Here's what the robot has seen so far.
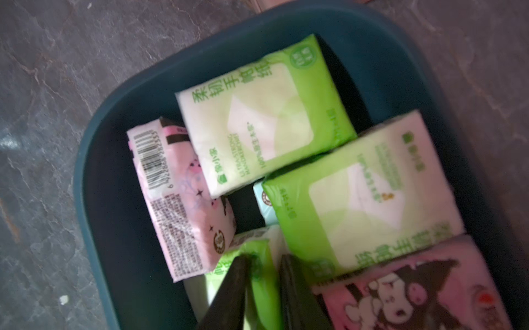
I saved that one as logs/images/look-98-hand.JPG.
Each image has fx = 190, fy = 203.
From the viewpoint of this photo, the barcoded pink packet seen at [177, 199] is 8.9 cm away.
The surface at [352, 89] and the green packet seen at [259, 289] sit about 10.8 cm from each other.
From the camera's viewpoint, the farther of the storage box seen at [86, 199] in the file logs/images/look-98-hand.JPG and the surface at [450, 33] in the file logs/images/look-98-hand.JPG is the surface at [450, 33] in the file logs/images/look-98-hand.JPG.
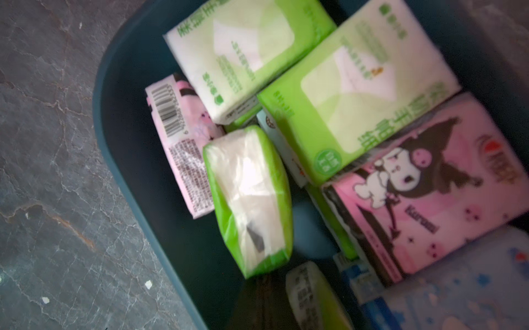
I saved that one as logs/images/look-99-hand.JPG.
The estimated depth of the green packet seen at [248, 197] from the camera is 7.3 cm.
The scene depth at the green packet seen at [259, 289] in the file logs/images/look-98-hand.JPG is 7.9 cm.
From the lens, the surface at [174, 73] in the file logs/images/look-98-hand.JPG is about 8.6 cm away.
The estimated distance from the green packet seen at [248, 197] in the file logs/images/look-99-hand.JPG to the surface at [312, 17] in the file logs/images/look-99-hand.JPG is 8.1 cm.
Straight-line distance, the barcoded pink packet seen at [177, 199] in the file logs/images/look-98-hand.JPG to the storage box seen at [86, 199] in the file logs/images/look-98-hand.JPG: 3.9 cm.
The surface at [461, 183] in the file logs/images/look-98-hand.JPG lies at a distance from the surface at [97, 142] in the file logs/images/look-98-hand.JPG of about 16.1 cm.
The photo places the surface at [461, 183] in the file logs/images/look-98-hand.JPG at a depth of 7.8 cm.
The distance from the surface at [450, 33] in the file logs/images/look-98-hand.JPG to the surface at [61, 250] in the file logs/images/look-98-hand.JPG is 34.8 cm.
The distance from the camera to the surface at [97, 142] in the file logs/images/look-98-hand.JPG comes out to 8.5 cm.
